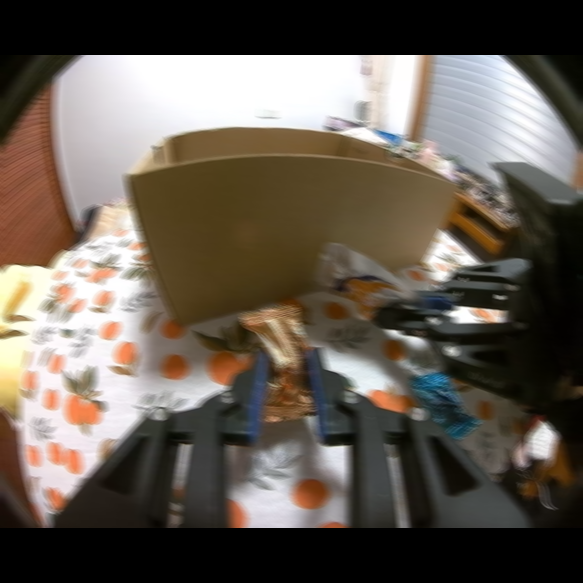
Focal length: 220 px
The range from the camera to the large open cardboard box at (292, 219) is 13.3 cm.
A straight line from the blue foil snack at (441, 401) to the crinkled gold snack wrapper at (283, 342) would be 12.7 cm long.
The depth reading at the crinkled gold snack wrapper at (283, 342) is 11.9 cm.
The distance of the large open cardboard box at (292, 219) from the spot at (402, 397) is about 14.8 cm.
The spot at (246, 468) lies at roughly 10.0 cm from the camera.
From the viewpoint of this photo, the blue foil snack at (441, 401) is 12.4 cm away.
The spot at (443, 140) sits 113.5 cm from the camera.
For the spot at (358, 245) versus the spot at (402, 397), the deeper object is the spot at (358, 245).
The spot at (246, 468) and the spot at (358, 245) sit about 18.3 cm from each other.
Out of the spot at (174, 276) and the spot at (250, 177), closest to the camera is the spot at (250, 177).
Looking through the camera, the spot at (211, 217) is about 11.0 cm away.
